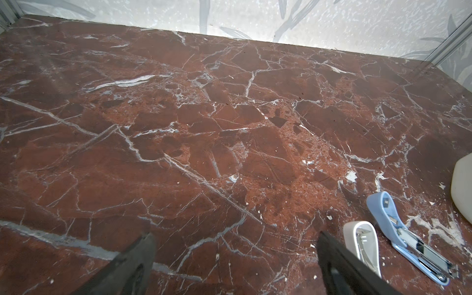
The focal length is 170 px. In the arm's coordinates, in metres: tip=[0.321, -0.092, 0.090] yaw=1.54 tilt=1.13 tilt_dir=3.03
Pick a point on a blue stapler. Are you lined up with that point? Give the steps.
Blue stapler: pixel (426, 259)
Where the gripper would land, going straight down: (219, 259)
Gap right in the picture ≈ 0.222 m
Gap up in the picture ≈ 0.000 m
Picture right, in the arm's axes = (cos(yaw), sin(yaw)) = (cos(1.54), sin(1.54)) = (0.031, 1.000)
Picture up, in the arm's axes = (-sin(yaw), cos(yaw)) = (-1.000, 0.031)
Move = gap right × picture right + gap up × picture up = 0.222 × (0.031, 1.000) + 0.000 × (-1.000, 0.031) = (0.007, 0.222) m
New position = tip + move = (0.321, -0.092) + (0.007, 0.222) = (0.328, 0.130) m
Distance to move = √(0.007² + 0.222²) = 0.222 m
Lined up (within 0.02 m)? 0.222 ≥ 0.02, so no
